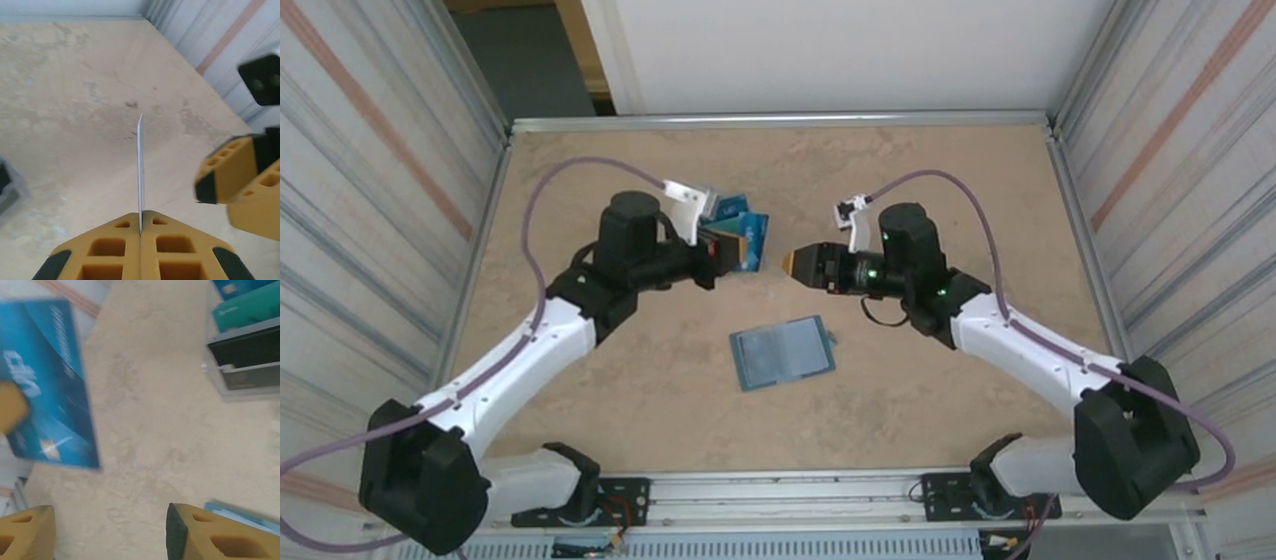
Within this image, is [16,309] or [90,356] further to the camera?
[90,356]

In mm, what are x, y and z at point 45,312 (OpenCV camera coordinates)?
(-35, -40, 102)

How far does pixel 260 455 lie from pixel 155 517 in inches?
5.65

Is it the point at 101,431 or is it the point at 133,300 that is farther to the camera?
the point at 133,300

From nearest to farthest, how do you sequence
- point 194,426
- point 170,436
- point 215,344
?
1. point 215,344
2. point 194,426
3. point 170,436

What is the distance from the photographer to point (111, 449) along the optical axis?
45.6cm

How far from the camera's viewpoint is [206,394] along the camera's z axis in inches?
13.74

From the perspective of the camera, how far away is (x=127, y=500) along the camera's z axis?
1.286 ft

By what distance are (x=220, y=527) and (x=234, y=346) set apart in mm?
234

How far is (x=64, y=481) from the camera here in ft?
1.760

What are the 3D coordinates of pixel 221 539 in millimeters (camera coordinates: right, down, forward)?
(20, 30, 74)

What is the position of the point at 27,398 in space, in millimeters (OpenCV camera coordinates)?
(-52, -10, 127)

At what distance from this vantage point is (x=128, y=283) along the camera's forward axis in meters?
0.600

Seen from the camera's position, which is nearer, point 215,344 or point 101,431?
point 215,344

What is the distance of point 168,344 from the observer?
0.434m

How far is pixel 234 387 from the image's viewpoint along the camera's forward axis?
0.315 meters

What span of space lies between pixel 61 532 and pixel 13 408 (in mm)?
420

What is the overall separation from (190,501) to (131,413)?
17.5 cm

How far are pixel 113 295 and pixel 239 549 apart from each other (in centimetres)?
64.5

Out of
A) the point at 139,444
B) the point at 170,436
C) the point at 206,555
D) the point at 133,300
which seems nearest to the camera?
the point at 206,555

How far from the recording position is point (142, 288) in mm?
547

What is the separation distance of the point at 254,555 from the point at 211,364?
0.256 meters

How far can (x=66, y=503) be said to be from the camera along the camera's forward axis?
19.80 inches
